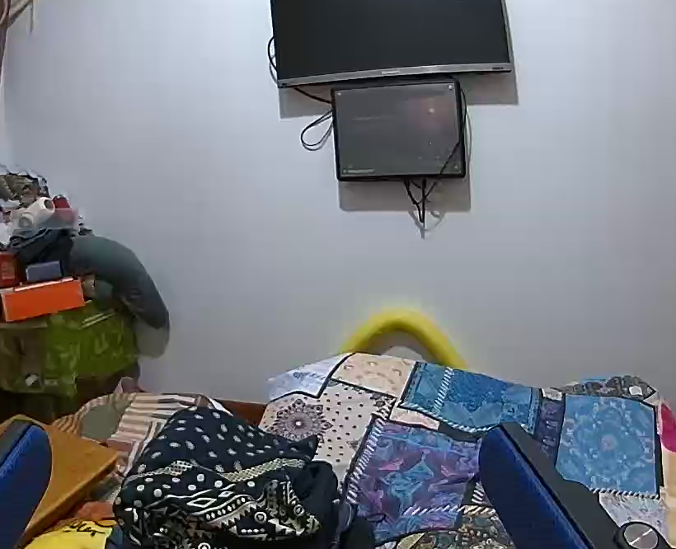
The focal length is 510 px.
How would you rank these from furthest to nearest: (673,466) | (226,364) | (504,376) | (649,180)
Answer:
1. (226,364)
2. (504,376)
3. (649,180)
4. (673,466)

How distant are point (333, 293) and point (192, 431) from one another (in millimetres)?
1160

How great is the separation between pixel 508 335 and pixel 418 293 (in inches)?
12.98

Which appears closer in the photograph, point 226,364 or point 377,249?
point 377,249

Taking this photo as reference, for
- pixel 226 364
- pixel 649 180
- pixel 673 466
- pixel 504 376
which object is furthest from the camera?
pixel 226 364

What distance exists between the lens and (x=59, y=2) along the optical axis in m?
1.729

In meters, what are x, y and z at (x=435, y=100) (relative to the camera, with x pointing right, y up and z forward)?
(0.298, 0.507, 1.424)

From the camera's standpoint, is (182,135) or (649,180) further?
(182,135)

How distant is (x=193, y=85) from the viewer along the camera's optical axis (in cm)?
166.2

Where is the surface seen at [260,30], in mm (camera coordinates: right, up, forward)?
(-240, 830, 1572)

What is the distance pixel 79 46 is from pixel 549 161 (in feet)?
5.955

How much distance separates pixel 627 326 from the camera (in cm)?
148.1

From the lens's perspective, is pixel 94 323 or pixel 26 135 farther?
pixel 26 135

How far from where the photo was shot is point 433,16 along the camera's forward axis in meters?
1.377

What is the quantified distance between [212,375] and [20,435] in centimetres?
184.7

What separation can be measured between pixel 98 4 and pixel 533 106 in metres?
1.677

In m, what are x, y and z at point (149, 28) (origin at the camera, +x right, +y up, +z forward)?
(-0.676, 0.937, 1.659)

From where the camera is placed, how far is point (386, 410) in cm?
84.2

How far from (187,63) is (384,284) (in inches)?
40.88

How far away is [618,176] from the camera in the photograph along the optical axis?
1401mm

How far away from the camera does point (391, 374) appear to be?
936 millimetres

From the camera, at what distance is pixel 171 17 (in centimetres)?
163.0

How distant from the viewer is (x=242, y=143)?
166.4 centimetres
